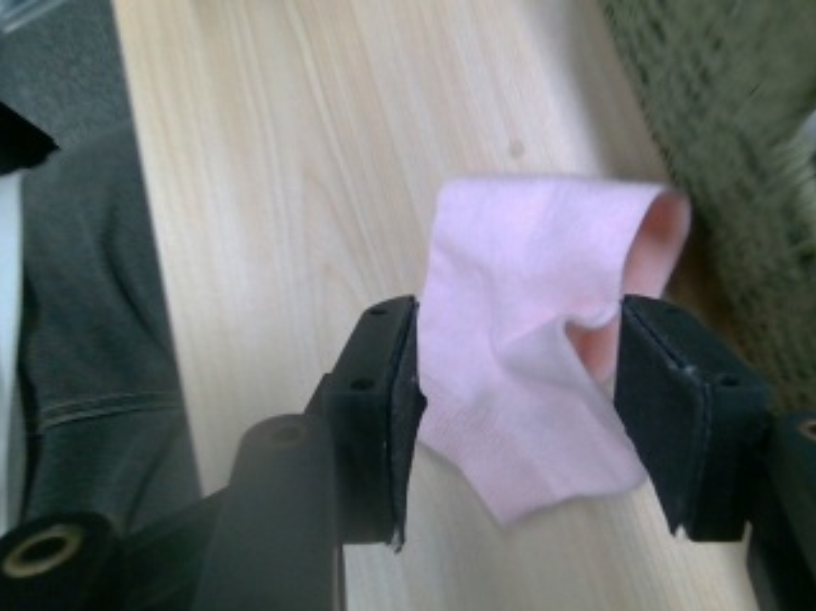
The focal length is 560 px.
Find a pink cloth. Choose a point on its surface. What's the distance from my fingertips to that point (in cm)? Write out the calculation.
Where the fingertips would meet: at (513, 338), depth: about 11.2 cm
Pink cloth: at (551, 244), depth: about 17.3 cm
Forward = object depth - fingertip depth = 17.3 - 11.2 = 6.1 cm
Right of the fingertips: about 1.7 cm
Down from the fingertips: about -2.6 cm
Total distance = sqrt(forward^2 + right^2 + down^2) = sqrt(6.1^2 + 1.7^2 + (-2.6)^2) = 6.8 cm
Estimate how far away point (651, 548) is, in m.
0.172
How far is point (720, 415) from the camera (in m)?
0.071
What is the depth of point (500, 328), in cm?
18.6
